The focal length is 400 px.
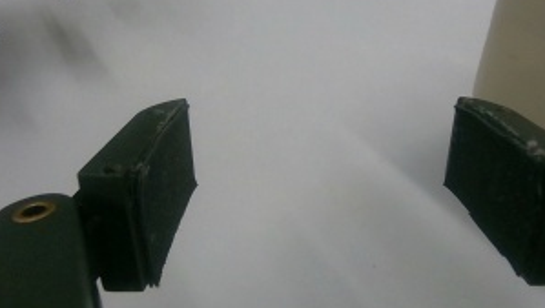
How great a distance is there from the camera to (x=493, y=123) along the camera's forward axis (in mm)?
86

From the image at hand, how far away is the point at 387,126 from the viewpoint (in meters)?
0.231

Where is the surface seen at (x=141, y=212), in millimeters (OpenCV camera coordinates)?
(-24, 11, 75)

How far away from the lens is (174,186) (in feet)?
0.305

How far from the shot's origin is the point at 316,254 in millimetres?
193

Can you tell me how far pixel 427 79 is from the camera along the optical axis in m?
0.246

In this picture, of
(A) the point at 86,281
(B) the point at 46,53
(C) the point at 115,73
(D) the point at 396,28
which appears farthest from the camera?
(B) the point at 46,53

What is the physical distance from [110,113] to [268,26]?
5.44 inches

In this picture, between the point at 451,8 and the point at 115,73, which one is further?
the point at 115,73

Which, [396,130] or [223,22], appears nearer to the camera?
[396,130]

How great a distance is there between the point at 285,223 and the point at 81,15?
0.316 m

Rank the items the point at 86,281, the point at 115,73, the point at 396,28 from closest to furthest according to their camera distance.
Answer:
the point at 86,281, the point at 396,28, the point at 115,73

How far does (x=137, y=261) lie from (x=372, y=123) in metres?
0.183

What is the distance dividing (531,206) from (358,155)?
0.148 metres

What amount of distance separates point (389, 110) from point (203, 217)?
0.414 feet

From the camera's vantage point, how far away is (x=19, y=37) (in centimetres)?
38.7

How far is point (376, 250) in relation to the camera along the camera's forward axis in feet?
0.614

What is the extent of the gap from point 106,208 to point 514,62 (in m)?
0.145

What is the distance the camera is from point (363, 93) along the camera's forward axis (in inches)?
9.84

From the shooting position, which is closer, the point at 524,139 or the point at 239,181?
the point at 524,139

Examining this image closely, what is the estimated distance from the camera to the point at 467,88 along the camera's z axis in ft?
0.770

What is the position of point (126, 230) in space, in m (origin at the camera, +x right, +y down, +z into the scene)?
(-0.027, 0.014, 0.075)

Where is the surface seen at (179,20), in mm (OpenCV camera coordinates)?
(-81, -117, 347)
